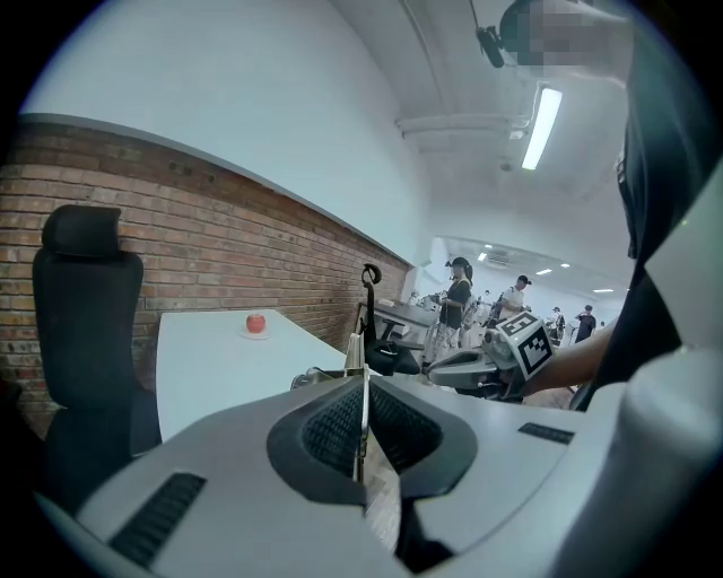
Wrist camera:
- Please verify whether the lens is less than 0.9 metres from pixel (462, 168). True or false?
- False.
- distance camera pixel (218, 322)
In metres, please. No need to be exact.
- Looks like 0.62 metres.
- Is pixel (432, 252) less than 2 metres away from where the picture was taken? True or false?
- False.
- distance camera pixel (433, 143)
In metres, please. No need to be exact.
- That's 1.85 metres.
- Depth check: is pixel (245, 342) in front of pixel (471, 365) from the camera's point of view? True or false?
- False.
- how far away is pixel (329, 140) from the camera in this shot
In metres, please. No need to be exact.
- 0.89 metres.
